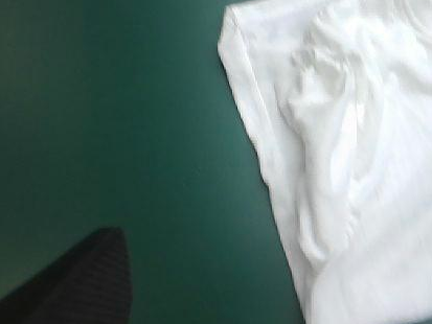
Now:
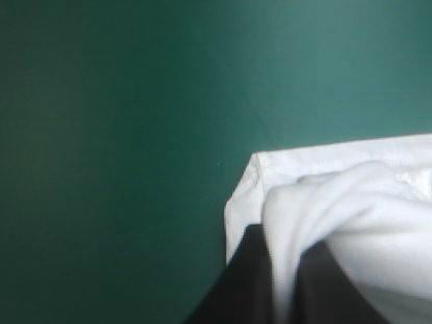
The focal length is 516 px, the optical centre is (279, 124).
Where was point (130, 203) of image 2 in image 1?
[153, 63]
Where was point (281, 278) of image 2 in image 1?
moved
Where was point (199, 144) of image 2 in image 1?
[188, 12]
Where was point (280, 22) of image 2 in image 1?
out of view
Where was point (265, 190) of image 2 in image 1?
[243, 34]
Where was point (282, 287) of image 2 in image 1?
moved
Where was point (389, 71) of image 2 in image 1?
out of view
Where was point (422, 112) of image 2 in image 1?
out of view
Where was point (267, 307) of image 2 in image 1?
on the gripper
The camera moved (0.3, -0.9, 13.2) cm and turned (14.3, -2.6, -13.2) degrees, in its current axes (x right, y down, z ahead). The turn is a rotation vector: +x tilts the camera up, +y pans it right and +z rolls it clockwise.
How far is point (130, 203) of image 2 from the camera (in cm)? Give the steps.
Match in image 1: (153, 63)
Lens distortion: small
Without the rotation = (153, 63) rotated by (-14.3, 2.6, 13.2) degrees = (180, 167)
Shift in x = 180 - 130 = 50 px
Pixels from centre = 180 - 279 = -99 px
Depth = (focal length · move right - pixels from centre · move ahead) / shift = (516 · 0.3 - (-99) · 13.2) / 50 = (154.8 - (-1306.8)) / 50 = 1461.6 / 50 = 29.2 cm
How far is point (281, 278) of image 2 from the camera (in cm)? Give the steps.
Match in image 1: it moved, so can't triangulate
Depth by eye ≈ 9.8 cm
